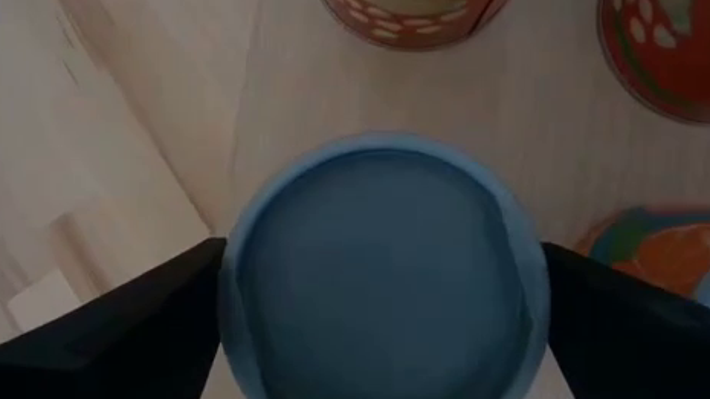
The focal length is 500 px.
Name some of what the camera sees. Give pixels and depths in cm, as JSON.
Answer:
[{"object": "grey-blue-topped can", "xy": [380, 291], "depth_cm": 10.1}]

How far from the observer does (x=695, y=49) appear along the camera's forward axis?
0.400ft

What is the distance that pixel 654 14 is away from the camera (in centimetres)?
12.5

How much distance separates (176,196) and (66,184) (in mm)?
72

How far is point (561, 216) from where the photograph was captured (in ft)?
0.519

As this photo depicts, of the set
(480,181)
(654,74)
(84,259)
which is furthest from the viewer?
(84,259)

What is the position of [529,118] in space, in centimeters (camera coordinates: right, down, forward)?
(5.6, -2.6, 15.8)

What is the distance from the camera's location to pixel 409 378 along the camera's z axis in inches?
3.95

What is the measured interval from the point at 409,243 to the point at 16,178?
0.310 m

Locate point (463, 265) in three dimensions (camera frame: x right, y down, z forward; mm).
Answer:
(22, 13, 100)

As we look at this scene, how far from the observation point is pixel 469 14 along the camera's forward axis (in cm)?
13.1

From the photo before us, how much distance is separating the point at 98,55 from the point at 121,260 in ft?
0.430

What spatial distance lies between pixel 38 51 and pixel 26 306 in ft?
0.535

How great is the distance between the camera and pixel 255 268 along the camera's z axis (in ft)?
0.326

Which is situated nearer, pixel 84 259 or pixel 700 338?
pixel 700 338

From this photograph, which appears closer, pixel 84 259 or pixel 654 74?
pixel 654 74

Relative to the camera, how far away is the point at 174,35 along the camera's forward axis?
307 millimetres

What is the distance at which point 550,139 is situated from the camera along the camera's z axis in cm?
15.8
